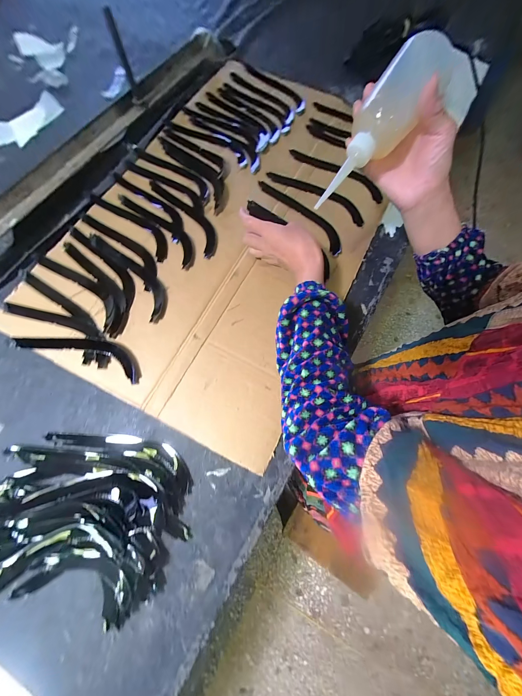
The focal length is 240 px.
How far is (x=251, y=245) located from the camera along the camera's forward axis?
1.271ft

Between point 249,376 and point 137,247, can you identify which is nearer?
point 249,376

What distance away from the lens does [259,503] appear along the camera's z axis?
0.327 m

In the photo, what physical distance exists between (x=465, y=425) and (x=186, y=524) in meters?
0.330

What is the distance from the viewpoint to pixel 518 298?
0.226 meters

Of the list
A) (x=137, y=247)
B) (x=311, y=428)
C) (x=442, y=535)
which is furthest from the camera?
(x=137, y=247)

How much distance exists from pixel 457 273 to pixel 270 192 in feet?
1.129

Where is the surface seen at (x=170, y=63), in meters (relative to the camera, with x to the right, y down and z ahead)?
(-0.255, -0.801, 0.681)

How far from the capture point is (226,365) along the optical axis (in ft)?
1.195

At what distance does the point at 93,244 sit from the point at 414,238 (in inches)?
20.33

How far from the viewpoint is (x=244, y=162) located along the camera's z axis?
18.86 inches

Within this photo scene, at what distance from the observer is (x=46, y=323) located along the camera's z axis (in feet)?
1.232

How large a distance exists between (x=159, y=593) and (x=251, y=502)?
0.476ft

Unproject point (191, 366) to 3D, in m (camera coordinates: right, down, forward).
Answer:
(-0.104, 0.028, 0.361)

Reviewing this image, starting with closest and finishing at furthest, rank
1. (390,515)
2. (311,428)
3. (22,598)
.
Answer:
(390,515), (311,428), (22,598)

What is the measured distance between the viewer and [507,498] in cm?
13.0

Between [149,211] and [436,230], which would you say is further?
[149,211]

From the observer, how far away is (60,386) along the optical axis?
35.2cm

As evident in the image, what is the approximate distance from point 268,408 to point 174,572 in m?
0.230

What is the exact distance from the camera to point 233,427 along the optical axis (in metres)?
0.340

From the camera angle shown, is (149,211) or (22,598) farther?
(149,211)

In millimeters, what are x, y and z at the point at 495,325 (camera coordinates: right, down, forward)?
(219, -21, 226)

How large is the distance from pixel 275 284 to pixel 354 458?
29.6cm
